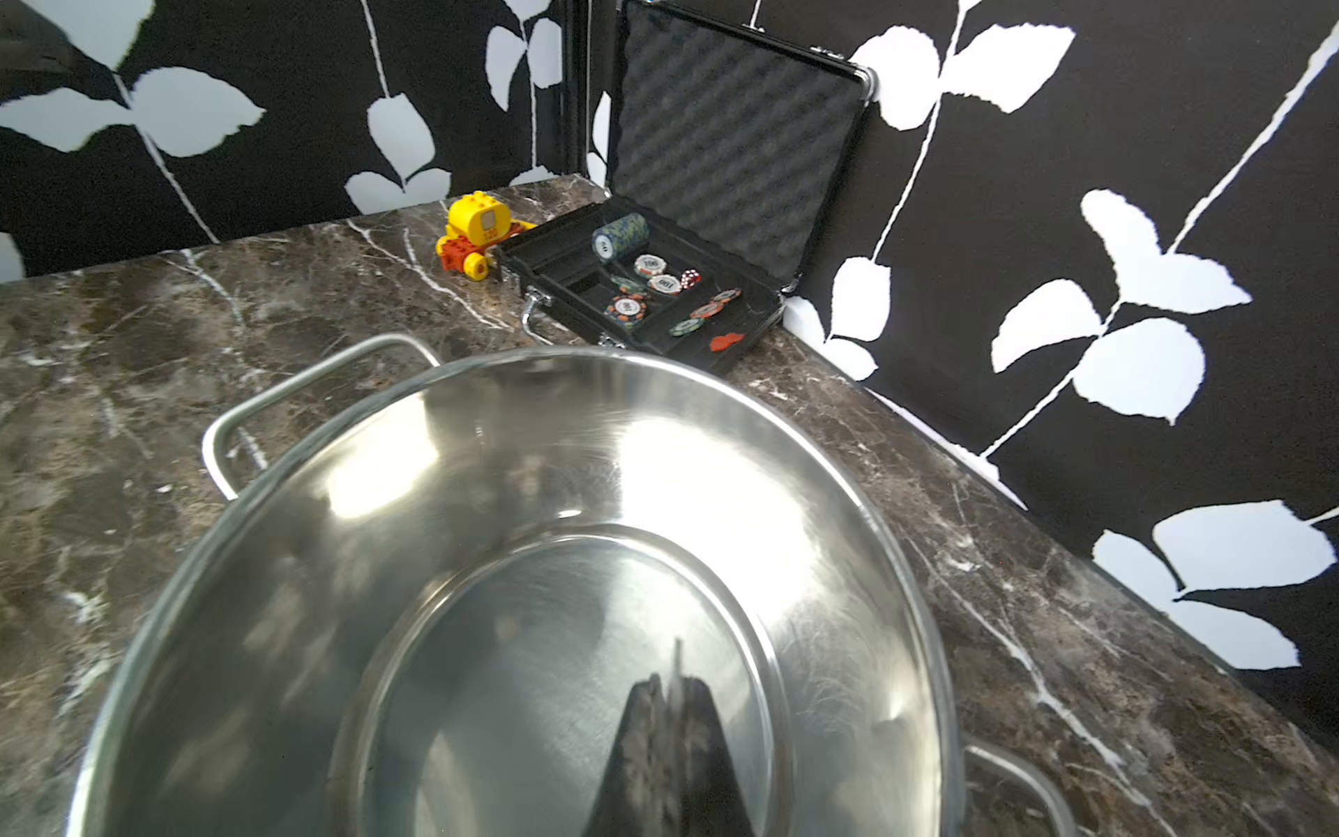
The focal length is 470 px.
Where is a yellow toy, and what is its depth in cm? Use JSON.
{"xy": [481, 224], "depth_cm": 53.0}
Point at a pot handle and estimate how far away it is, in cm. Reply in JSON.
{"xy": [314, 373], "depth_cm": 21.0}
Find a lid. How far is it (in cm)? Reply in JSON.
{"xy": [736, 109], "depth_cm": 50.1}
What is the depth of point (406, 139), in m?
0.630
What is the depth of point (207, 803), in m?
0.154
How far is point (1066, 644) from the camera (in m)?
0.368
